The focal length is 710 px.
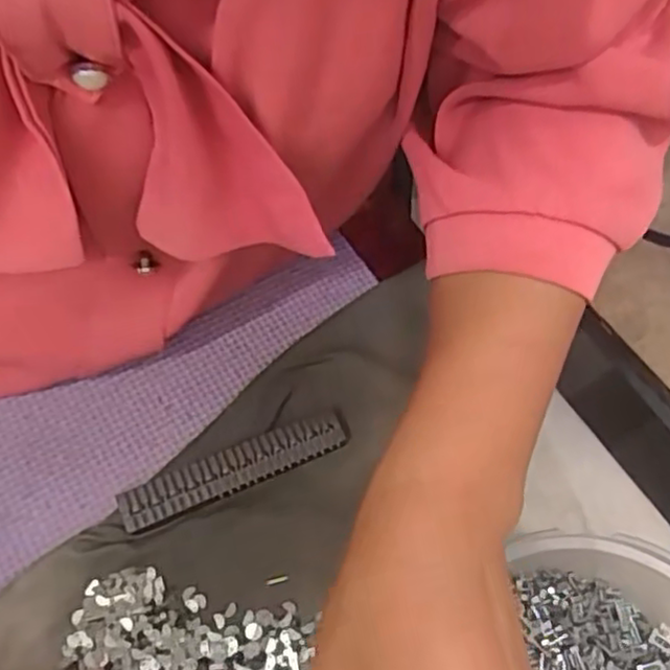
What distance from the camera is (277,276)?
38.6 centimetres

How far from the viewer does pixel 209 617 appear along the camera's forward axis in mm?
309

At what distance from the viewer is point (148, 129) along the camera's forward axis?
9.66 inches

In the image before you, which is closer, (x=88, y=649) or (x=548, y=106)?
(x=548, y=106)

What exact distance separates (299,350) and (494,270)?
0.144m

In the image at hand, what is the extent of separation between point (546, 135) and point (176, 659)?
0.832 feet

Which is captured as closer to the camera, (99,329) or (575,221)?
(575,221)

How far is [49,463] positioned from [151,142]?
0.171m

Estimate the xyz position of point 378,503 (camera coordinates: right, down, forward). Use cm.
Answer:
(1.4, 5.0, 20.7)

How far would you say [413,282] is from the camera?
37.1cm

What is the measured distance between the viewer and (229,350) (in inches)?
14.56

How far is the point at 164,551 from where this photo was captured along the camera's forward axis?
0.323 metres

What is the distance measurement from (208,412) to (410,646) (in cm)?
20.1

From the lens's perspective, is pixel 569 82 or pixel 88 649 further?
pixel 88 649

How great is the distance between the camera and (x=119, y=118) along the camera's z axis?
0.787 feet

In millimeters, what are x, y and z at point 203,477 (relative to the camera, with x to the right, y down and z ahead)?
(-56, 64, 328)

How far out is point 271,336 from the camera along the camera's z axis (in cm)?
37.1

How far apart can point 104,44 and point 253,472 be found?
185mm

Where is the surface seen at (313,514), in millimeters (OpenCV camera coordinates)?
(-8, 83, 327)

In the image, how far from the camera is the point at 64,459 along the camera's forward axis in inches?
13.80

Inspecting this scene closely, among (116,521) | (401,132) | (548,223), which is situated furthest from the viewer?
(116,521)

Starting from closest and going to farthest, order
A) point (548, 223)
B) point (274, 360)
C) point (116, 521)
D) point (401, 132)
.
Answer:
1. point (548, 223)
2. point (401, 132)
3. point (116, 521)
4. point (274, 360)

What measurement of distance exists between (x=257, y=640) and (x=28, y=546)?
109 mm
